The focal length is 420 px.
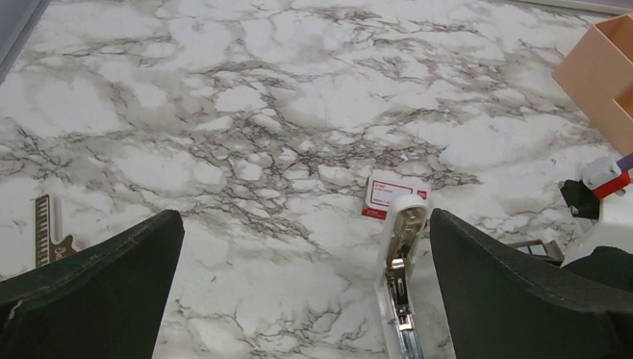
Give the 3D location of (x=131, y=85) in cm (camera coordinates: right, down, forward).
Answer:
(-21.4, -10.9, 48.2)

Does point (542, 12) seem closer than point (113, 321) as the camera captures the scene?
No

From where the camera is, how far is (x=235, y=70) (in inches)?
20.00

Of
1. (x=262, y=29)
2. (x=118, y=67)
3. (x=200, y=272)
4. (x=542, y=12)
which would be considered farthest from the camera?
(x=542, y=12)

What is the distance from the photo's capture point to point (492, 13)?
611 millimetres

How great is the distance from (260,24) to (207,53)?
3.36 inches

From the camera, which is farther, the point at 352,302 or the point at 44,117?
the point at 44,117

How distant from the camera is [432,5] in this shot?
1.987 ft

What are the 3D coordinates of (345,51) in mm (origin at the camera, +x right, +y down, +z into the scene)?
(39, -168, 542)

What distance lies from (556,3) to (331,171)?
0.493 metres

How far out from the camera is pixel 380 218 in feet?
1.418

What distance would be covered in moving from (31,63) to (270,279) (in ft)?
1.249

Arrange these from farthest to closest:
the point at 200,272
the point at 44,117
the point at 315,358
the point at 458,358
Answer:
the point at 44,117, the point at 200,272, the point at 315,358, the point at 458,358

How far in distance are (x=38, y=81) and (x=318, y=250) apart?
0.371 metres

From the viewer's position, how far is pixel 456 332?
0.123 m

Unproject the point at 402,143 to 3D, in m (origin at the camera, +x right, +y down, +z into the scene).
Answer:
(0.100, -0.041, 0.480)

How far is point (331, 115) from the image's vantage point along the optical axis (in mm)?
490

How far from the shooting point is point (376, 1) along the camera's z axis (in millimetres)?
598

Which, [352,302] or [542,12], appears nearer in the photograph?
[352,302]

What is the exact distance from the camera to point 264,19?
55.5 centimetres

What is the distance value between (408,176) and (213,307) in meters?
0.242

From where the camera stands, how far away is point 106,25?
0.523 meters

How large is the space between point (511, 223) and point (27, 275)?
1.467 feet
